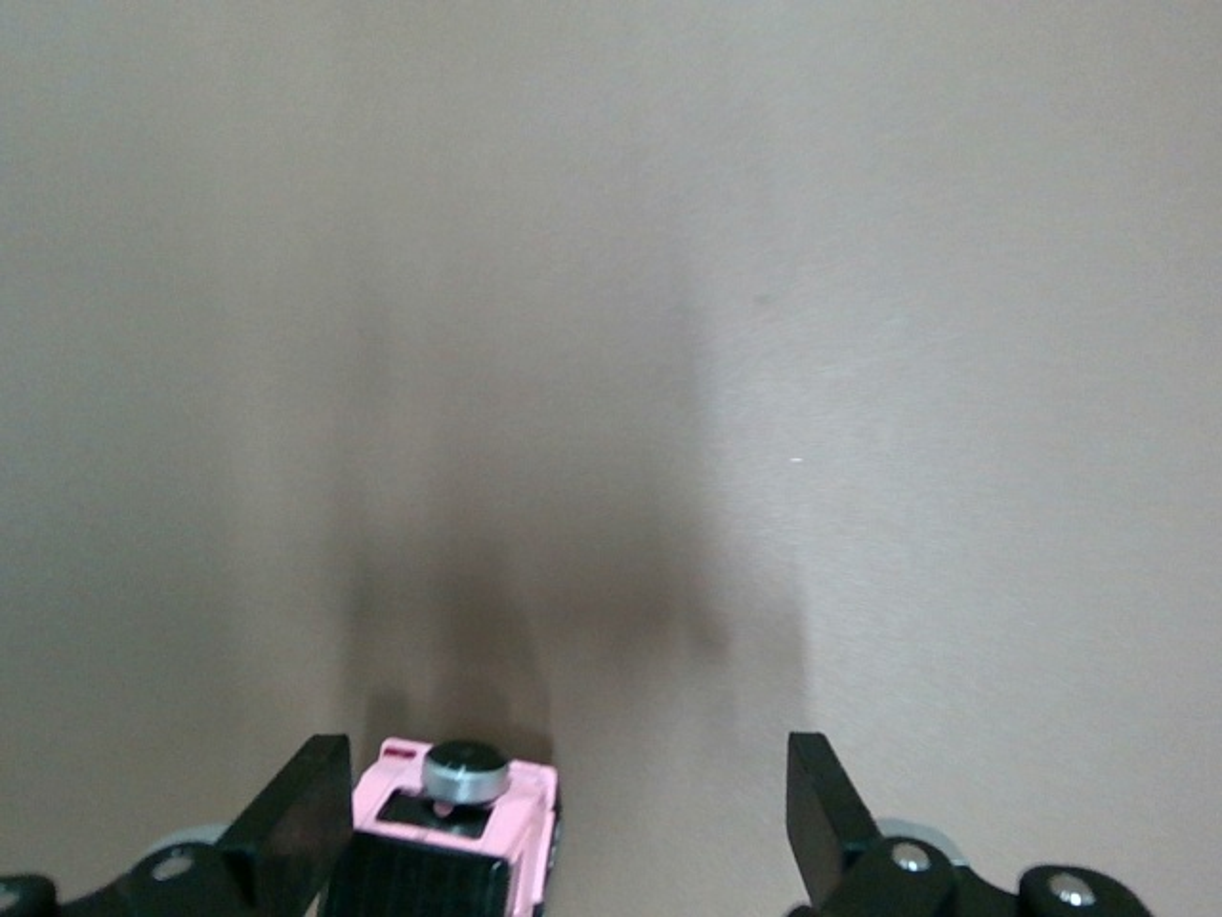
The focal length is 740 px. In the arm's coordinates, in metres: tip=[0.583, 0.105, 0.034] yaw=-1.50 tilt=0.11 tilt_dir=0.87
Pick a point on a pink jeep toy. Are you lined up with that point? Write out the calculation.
Pink jeep toy: at (455, 822)
Where the gripper would land: (589, 693)
Gap right in the picture ≈ -0.025 m
Gap up in the picture ≈ -0.014 m
Picture right, in the arm's axes = (cos(yaw), sin(yaw)) = (cos(-1.50), sin(-1.50)) = (0.071, -0.997)
Picture up, in the arm's axes = (-sin(yaw), cos(yaw)) = (0.997, 0.071)
Move = gap right × picture right + gap up × picture up = -0.025 × (0.071, -0.997) + (-0.014) × (0.997, 0.071) = (-0.016, 0.024) m
Goal = tip + move = (0.583, 0.105) + (-0.016, 0.024) = (0.567, 0.129) m
Length of the move = √((-0.016)² + 0.024²) = 0.029 m
Lined up (within 0.02 m)? 0.029 ≥ 0.02, so no
